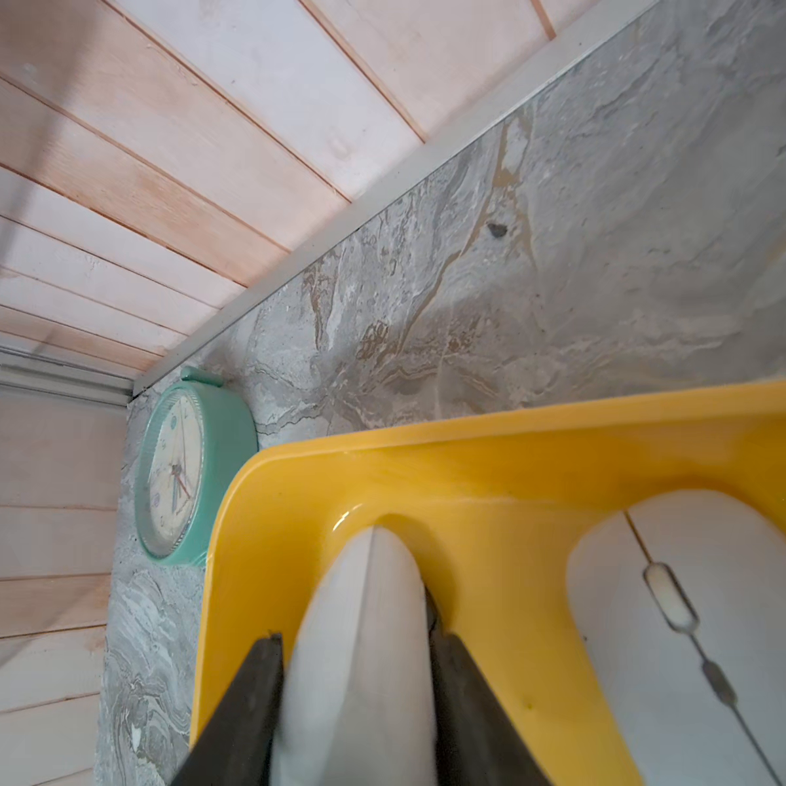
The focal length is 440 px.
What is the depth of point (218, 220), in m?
0.318
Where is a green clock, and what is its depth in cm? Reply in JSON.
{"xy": [198, 446], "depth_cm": 29.3}
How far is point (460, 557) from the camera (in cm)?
17.7
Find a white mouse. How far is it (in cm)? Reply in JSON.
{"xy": [753, 689], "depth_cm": 9.5}
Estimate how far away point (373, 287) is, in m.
0.244
